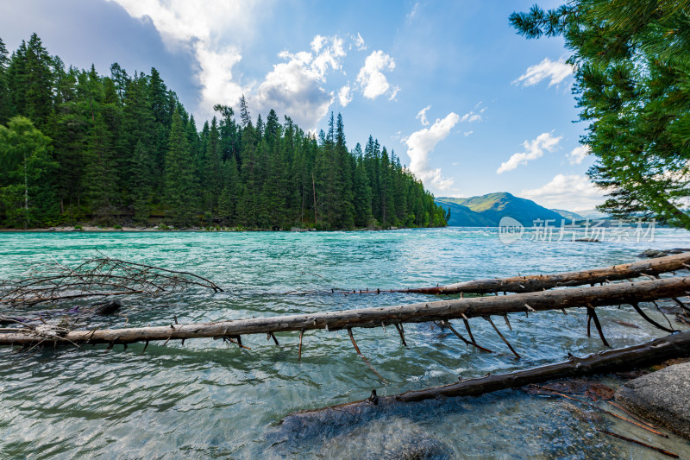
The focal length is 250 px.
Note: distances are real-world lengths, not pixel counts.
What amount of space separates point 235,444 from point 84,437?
4.83ft

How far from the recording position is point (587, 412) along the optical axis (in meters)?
2.47

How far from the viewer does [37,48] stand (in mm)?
47562

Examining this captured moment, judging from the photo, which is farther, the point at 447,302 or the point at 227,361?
the point at 227,361

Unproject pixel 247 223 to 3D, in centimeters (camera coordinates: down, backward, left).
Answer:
(-153, -5544, 2176)

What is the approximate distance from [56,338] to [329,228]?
53218mm

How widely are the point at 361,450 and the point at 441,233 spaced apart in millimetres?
57176

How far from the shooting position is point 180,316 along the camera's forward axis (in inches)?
221

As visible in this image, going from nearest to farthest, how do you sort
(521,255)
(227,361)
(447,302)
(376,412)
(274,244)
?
1. (376,412)
2. (447,302)
3. (227,361)
4. (521,255)
5. (274,244)

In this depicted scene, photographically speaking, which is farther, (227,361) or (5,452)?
(227,361)

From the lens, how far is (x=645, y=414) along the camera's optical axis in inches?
92.8

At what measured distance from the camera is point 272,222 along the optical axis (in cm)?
5562

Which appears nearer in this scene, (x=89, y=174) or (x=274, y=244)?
(x=274, y=244)

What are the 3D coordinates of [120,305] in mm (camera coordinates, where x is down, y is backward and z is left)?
(1826, -6000, 5405)

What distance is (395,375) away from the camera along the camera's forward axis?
3500 millimetres

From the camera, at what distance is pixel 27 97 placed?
44750 millimetres

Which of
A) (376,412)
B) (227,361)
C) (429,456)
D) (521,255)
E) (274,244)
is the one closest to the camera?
(429,456)

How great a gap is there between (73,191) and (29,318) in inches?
2214

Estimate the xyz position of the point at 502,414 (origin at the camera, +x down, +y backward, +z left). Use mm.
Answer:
(1898, -2564, -1618)

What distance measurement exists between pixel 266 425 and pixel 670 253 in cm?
2182

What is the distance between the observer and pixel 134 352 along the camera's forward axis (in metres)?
4.13

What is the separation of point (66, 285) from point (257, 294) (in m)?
4.40

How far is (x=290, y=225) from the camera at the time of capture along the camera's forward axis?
56.2 metres
